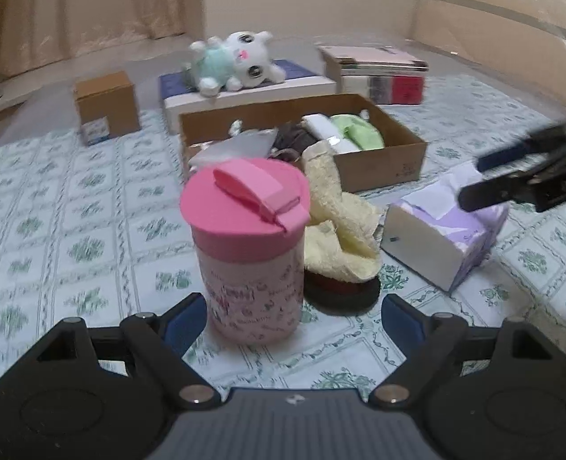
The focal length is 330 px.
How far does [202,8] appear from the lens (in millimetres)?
1197

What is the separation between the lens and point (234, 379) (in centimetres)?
25.2

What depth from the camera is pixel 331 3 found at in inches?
53.81

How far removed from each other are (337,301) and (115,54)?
1.790 meters

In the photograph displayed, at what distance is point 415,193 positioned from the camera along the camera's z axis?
33.0 centimetres

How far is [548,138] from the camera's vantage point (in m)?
0.207

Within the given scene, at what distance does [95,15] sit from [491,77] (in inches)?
85.98

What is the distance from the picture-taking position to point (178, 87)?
64.6 centimetres

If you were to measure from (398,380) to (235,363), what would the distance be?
0.737ft

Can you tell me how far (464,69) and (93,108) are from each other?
1388mm

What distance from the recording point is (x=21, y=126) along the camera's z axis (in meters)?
0.677

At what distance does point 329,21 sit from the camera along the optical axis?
1430 mm

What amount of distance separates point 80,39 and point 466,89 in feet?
6.815

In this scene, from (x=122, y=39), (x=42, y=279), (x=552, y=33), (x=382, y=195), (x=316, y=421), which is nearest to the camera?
(x=316, y=421)

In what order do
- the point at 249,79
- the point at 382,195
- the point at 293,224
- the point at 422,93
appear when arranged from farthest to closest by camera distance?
the point at 422,93 > the point at 249,79 > the point at 382,195 > the point at 293,224

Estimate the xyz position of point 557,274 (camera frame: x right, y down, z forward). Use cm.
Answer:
(35.6, 6.2, 32.2)

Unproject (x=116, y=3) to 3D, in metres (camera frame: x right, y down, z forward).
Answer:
(-1.033, -1.360, 1.492)

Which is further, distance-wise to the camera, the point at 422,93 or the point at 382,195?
the point at 422,93

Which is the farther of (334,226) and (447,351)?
(334,226)

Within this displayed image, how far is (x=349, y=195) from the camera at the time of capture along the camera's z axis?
1.239 ft

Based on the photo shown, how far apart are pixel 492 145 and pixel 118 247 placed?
2.293ft

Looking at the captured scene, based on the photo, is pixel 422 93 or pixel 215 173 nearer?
pixel 215 173

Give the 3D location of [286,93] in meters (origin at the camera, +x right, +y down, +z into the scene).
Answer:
(0.006, -0.275, 0.635)
